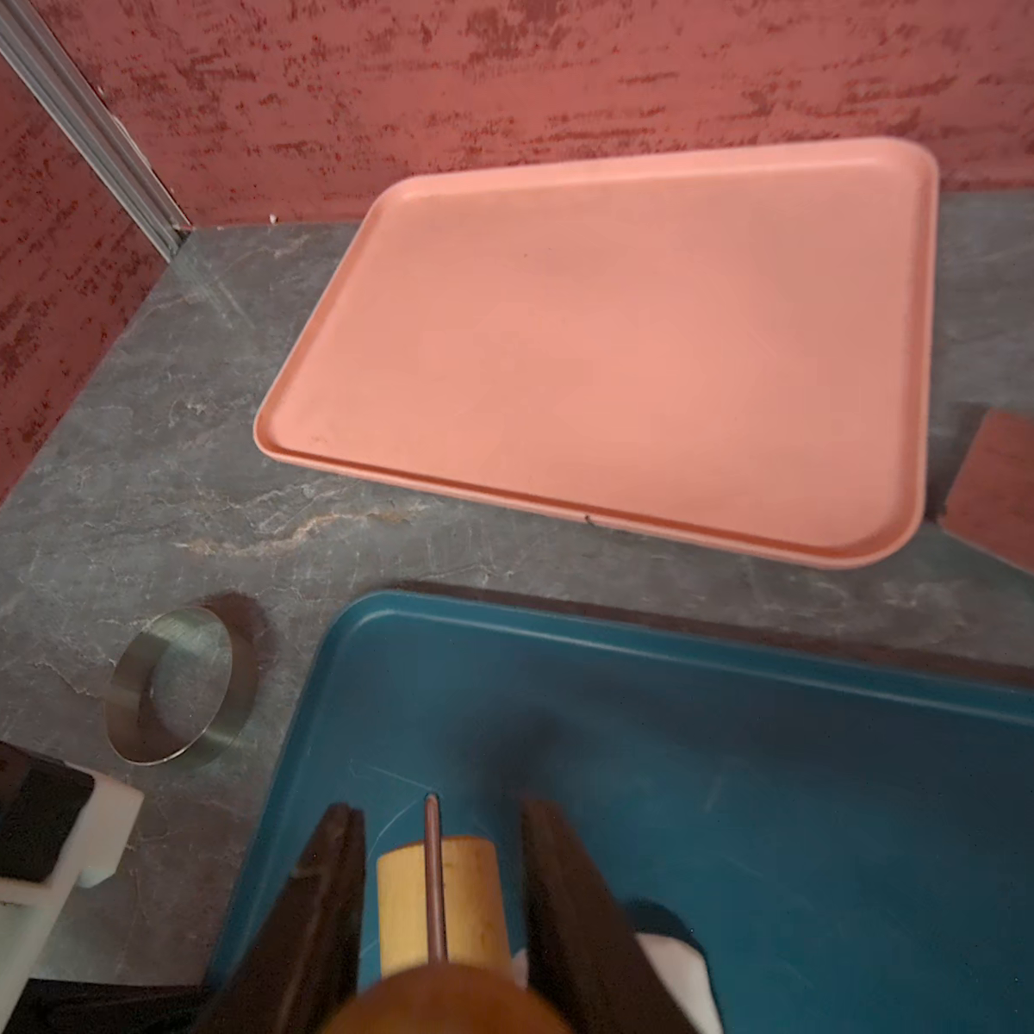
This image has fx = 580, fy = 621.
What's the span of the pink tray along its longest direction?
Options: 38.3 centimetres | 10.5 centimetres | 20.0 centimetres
38.3 centimetres
